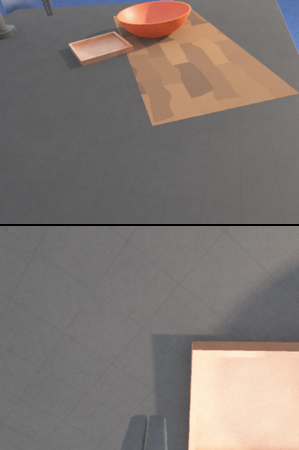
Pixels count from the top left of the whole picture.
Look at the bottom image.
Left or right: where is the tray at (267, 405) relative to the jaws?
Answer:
right
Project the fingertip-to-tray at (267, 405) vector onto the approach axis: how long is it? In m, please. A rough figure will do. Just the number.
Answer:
0.08
